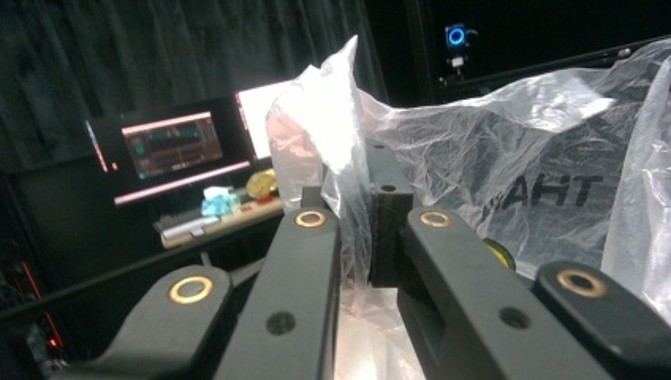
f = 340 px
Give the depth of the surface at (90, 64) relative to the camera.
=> 1.66 meters
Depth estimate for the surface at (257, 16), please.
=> 2.02 meters
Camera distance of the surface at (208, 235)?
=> 1.14 meters
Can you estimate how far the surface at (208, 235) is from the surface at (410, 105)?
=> 0.97 meters
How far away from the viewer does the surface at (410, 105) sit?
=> 1.48 meters
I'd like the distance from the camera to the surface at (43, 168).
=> 1.56 meters
